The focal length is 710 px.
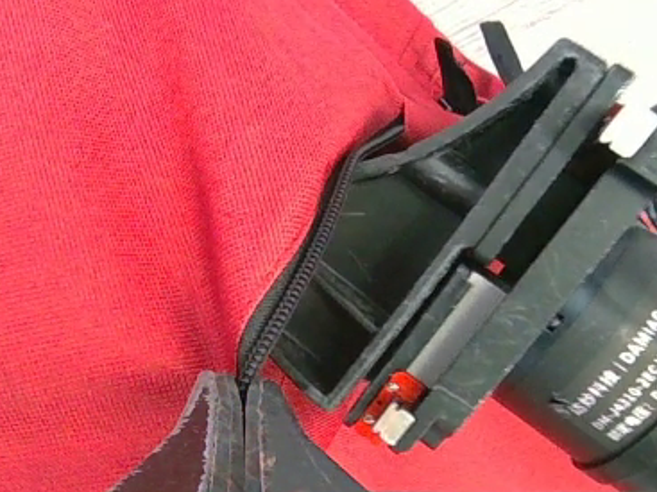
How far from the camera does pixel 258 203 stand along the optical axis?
0.174 meters

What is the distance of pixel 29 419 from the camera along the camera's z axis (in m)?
0.181

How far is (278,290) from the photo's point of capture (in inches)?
6.68

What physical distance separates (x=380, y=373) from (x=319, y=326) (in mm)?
20

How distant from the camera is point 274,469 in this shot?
0.301 ft

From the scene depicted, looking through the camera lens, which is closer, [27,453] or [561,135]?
[561,135]

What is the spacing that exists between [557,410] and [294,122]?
9.1 cm

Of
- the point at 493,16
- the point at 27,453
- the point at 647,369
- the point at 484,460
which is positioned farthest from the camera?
the point at 493,16

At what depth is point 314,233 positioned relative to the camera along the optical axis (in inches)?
6.73

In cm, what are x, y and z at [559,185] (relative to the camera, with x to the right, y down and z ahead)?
(5.1, -1.3, 16.4)

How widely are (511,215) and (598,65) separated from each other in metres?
0.035

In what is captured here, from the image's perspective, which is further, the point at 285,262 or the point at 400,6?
the point at 400,6

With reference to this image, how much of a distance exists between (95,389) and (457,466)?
151mm

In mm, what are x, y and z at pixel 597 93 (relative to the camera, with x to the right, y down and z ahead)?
(55, -31, 154)

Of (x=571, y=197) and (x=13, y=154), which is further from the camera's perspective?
(x=13, y=154)

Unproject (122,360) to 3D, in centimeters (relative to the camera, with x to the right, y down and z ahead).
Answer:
(-5.7, 3.1, 18.7)

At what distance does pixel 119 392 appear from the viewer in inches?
7.36

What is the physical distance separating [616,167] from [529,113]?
2.7 cm

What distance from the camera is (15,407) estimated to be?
0.590 feet

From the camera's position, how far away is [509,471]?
28.3cm

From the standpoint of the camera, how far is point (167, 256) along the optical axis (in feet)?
0.622

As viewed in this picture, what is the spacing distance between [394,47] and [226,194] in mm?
144

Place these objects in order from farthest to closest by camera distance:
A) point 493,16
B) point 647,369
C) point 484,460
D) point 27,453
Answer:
point 493,16, point 484,460, point 27,453, point 647,369
